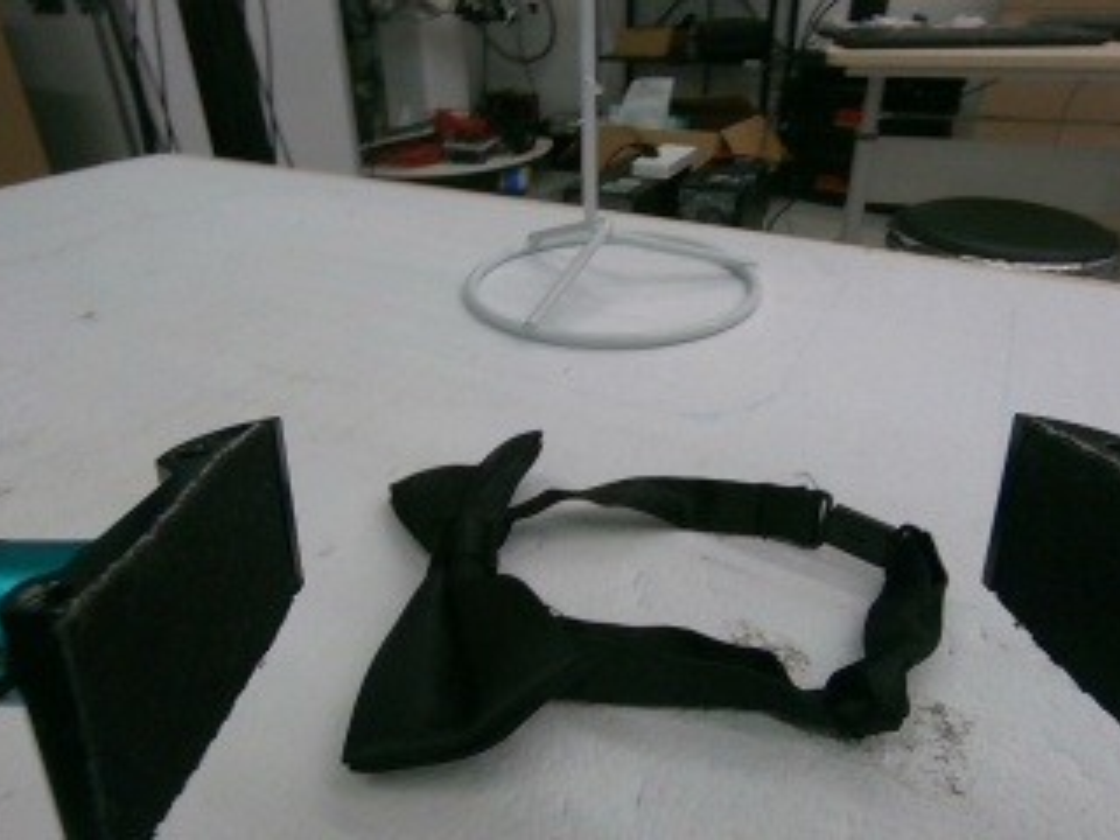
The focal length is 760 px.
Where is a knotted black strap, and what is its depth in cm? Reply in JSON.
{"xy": [481, 656], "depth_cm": 14.8}
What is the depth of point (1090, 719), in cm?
15.2
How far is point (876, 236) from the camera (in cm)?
178.2
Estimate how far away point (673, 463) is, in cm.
23.3
